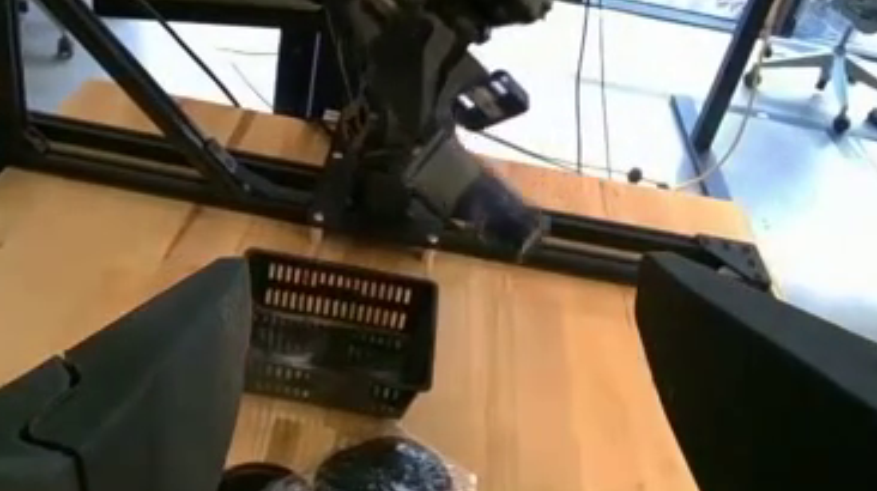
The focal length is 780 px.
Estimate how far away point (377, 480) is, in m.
0.503
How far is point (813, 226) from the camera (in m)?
2.396
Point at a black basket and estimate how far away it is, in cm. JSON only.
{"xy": [346, 319], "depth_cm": 62.1}
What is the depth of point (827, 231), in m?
2.382
